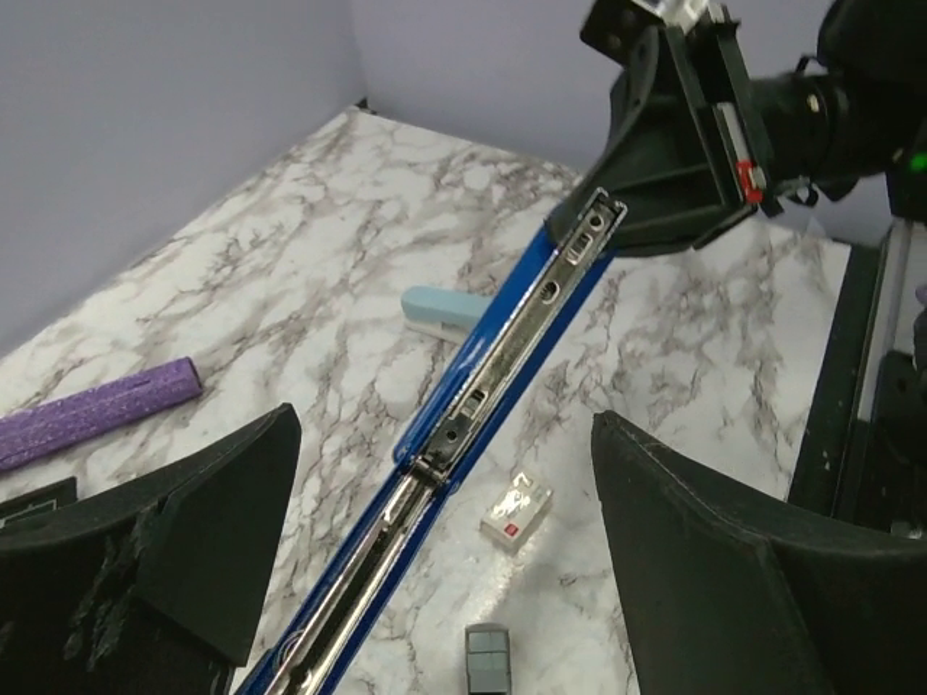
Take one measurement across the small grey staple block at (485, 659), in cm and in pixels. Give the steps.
Physical span ≈ 3.0 cm
Edges: (465, 660), (510, 658)
Span in pixels = √((510 - 465)² + (660 - 658)²) = 45 px
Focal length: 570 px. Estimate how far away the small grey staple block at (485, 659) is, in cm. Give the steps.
Distance = focal length × physical span / span in pixels = 570 × 3.0 / 45 = 38.0 cm
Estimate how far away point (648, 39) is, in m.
0.270
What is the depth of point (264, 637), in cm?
39.1
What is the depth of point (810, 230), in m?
0.685
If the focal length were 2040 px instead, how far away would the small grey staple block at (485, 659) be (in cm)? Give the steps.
Distance = focal length × physical span / span in pixels = 2040 × 3.0 / 45 = 136.0 cm
